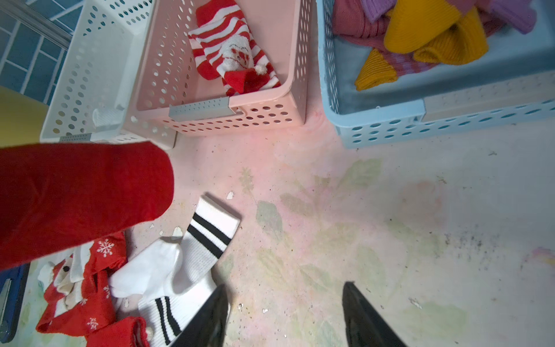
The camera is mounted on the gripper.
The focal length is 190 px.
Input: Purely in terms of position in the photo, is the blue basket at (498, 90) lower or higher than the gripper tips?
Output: higher
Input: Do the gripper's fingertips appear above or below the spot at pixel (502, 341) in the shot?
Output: above
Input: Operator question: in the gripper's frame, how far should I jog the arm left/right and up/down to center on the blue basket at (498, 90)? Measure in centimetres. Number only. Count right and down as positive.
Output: (13.3, -8.0)
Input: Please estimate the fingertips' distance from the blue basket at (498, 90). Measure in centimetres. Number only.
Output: 17.0
